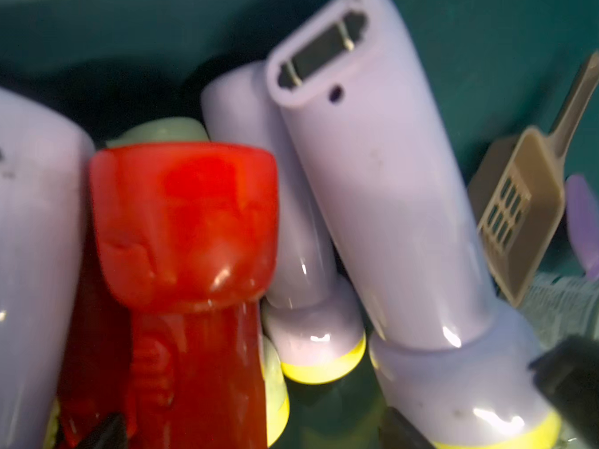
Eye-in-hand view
The actual distance between point x=324, y=22 and point x=60, y=139 is close to 71 millimetres.
From point x=521, y=163 to point x=15, y=246 it is 301 millimetres.
The estimated distance from point x=438, y=155 to point x=497, y=202 is 187 millimetres.
Weighing point x=15, y=246 against point x=438, y=155 for camera distance, the nearer is point x=15, y=246.
